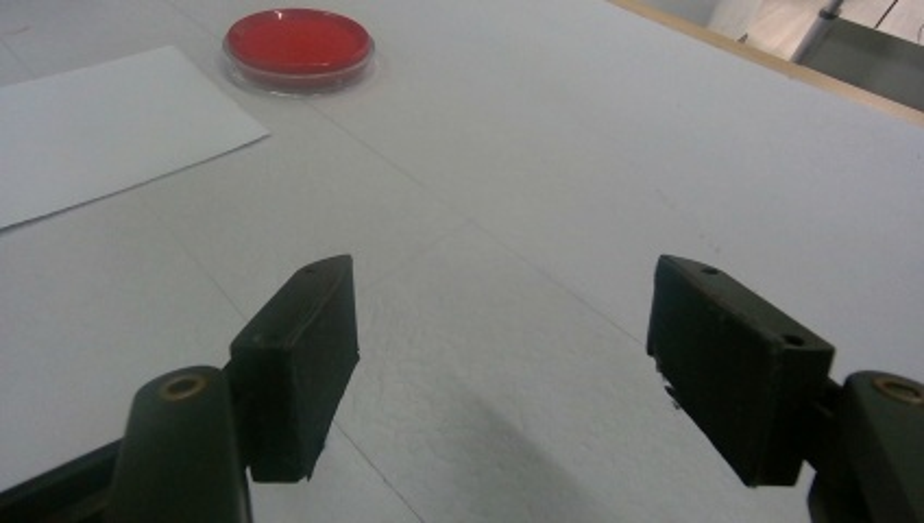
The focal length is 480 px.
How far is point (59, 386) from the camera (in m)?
0.13
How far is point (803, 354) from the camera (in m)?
0.06
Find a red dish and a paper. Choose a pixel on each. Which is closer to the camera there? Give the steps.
Red dish: at (293, 49), depth ≈ 25.2 cm
Paper: at (110, 125), depth ≈ 20.9 cm
Comparison: 20.9 < 25.2
Closer: paper
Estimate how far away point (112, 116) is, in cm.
21.3
